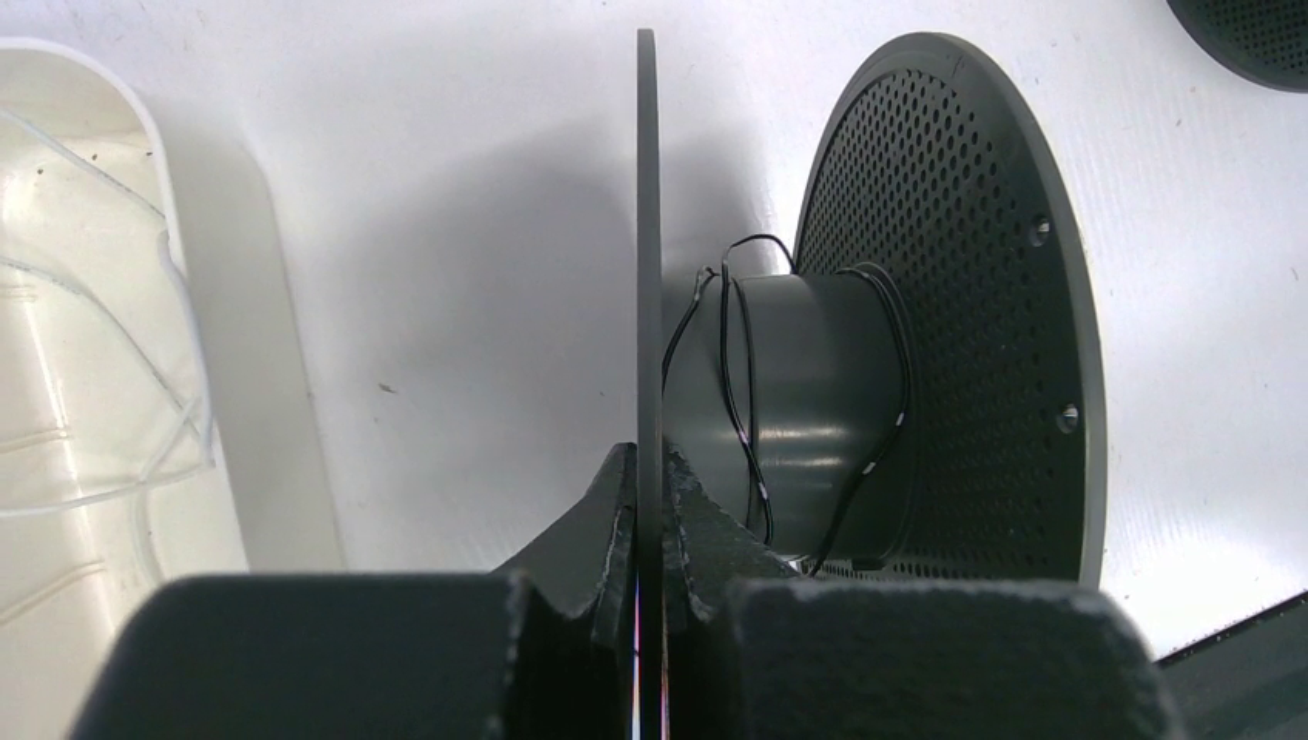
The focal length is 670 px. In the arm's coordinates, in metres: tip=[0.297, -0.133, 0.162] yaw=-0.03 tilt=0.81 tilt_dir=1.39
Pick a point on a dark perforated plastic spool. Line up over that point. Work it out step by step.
Dark perforated plastic spool: pixel (938, 199)
Spot straight below the gripper: (608, 393)
Error right in the image ≈ 0.061 m
Error up in the image ≈ 0.058 m
Image right, in the arm's axes = (cos(yaw), sin(yaw)) = (cos(-0.03), sin(-0.03)) = (1.000, -0.030)
Image up, in the arm's axes = (-sin(yaw), cos(yaw)) = (0.030, 1.000)
Move = error right × image right + error up × image up = 0.061 × (1.000, -0.030) + 0.058 × (0.030, 1.000) = (0.063, 0.056) m
Target = tip + move = (0.297, -0.133) + (0.063, 0.056) = (0.360, -0.077) m
Length of the move = √(0.063² + 0.056²) = 0.084 m
Already lined up (within 0.02 m)? 0.084 ≥ 0.02, so no
